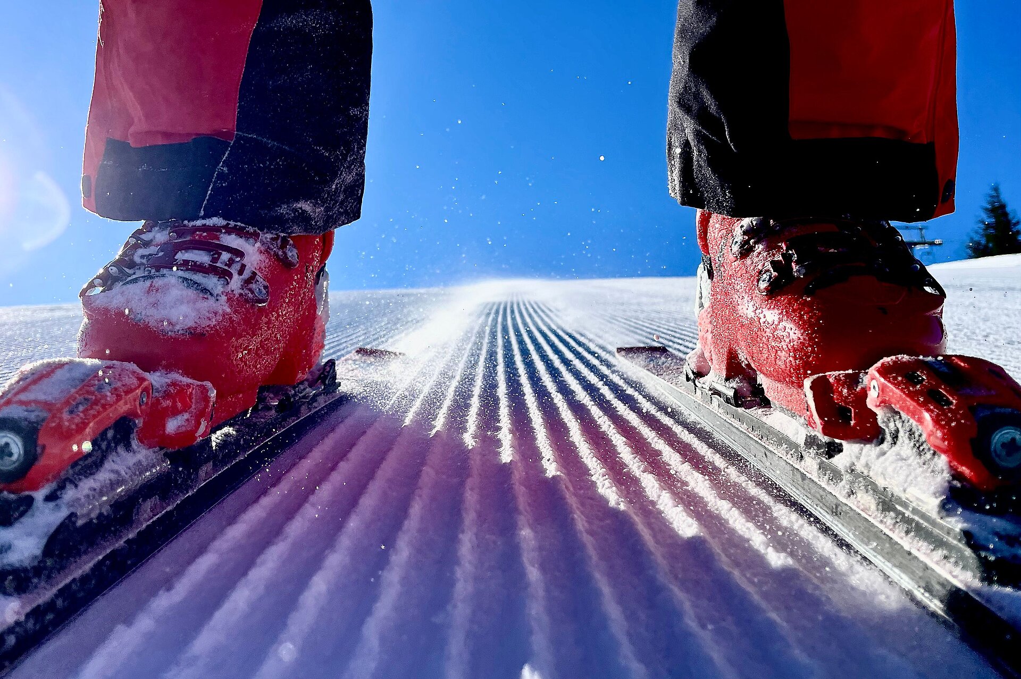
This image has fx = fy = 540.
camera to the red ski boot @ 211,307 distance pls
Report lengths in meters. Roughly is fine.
0.32 m

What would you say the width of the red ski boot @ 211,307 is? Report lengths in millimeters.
124 mm

